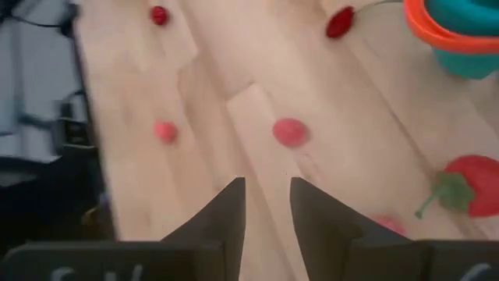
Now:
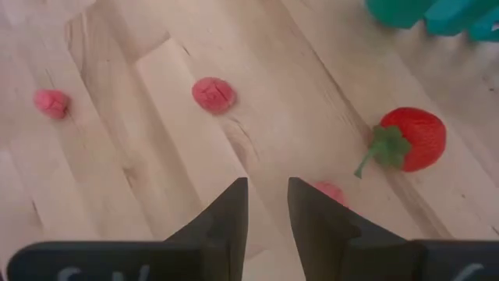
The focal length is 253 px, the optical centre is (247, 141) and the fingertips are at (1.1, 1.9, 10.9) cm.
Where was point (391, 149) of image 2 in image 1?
[455, 194]
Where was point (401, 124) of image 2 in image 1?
[465, 171]
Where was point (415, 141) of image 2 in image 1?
[480, 189]
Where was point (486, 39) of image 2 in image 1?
out of view
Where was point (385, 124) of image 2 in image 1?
[450, 169]
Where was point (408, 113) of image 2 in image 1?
[473, 161]
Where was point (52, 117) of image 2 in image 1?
[164, 142]
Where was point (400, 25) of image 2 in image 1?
[471, 77]
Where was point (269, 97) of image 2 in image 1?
[338, 136]
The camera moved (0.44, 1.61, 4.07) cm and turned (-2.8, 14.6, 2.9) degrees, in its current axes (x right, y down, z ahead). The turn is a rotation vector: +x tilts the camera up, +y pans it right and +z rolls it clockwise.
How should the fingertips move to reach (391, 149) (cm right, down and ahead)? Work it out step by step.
Match in image 1: (455, 194)
Lens distortion: small
Corrected for the turn = (455, 194) rotated by (2.8, -14.6, -2.9) degrees = (365, 167)
Disparity in x = 365 - 391 = -26 px
Pixels from centre = 365 - 247 = 118 px
Depth = (focal length * move right - pixels from centre * move ahead) / disparity = (253 * 0.44 - 118 * 4.07) / (-26) = (111.32 - 480.26) / (-26) = -368.94 / (-26) = 14.2 cm
Right of the camera = (x - centre x) * depth / focal length = (391 - 247) * 14.2 / 253 = 8.1 cm
Down from the camera = (y - centre y) * depth / focal length = (149 - 141) * 14.2 / 253 = 0.4 cm
Offset = (right, down, depth) - fingertips = (8.1, 0.4, 14.2) - (1.1, 1.9, 10.9) = (7.0, -1.5, 3.3) cm
Would the fingertips close on that exact spot? no
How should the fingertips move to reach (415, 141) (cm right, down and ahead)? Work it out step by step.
Match in image 1: (480, 189)
Lens distortion: small
Corrected for the turn = (480, 189) rotated by (2.8, -14.6, -2.9) degrees = (382, 161)
Disparity in x = 382 - 415 = -33 px
Pixels from centre = 382 - 247 = 135 px
Depth = (focal length * move right - pixels from centre * move ahead) / disparity = (253 * 0.44 - 135 * 4.07) / (-33) = (111.32 - 549.45) / (-33) = -438.13 / (-33) = 13.3 cm
Right of the camera ≈ 9.0 cm
Down from the camera ≈ 0.0 cm
Offset = (right, down, depth) - fingertips = (9.0, 0.0, 13.3) - (1.1, 1.9, 10.9) = (7.9, -1.9, 2.4) cm
Would the fingertips close on that exact spot? no
